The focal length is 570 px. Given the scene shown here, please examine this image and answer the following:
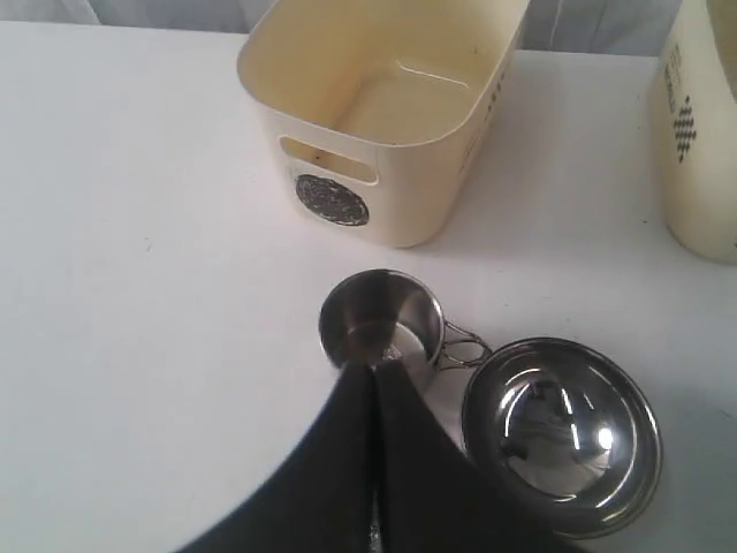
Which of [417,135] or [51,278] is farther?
[417,135]

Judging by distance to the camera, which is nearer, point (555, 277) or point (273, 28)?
point (273, 28)

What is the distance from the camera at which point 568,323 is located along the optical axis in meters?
0.459

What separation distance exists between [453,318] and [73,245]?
34.5 cm

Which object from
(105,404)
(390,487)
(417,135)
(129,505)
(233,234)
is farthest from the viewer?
(417,135)

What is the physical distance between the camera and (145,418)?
0.423 m

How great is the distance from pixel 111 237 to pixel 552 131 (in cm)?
44.0

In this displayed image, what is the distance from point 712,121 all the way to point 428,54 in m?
0.280

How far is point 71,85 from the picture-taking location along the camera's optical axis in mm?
646

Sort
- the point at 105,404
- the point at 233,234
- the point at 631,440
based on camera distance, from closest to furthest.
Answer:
1. the point at 631,440
2. the point at 105,404
3. the point at 233,234

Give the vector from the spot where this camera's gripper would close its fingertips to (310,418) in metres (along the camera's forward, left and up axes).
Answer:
(0.300, 0.043, -0.092)

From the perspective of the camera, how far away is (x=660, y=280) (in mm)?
479

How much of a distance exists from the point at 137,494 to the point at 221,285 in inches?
6.73

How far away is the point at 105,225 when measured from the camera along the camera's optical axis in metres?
0.529

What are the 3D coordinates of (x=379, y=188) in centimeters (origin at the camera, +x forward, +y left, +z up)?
(39.2, -0.9, 4.3)

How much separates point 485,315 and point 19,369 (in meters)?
0.372

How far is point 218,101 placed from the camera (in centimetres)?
62.5

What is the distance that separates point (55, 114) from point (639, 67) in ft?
2.098

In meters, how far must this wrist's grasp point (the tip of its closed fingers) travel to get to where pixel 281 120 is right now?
0.284

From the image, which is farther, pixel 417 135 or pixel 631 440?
pixel 417 135

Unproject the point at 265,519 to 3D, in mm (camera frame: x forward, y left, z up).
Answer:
(65, 11, -30)

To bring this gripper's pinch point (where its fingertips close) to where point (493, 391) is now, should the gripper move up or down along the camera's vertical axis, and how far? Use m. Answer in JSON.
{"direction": "down", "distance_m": 0.060}

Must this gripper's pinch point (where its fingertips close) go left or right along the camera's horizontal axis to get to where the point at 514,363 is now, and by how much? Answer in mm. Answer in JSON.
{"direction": "right", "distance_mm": 97}

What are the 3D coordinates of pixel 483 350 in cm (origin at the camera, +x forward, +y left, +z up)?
(44.6, -9.2, -7.8)

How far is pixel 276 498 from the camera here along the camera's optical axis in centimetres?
7.0

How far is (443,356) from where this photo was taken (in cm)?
44.3

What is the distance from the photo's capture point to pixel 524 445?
37.2 centimetres
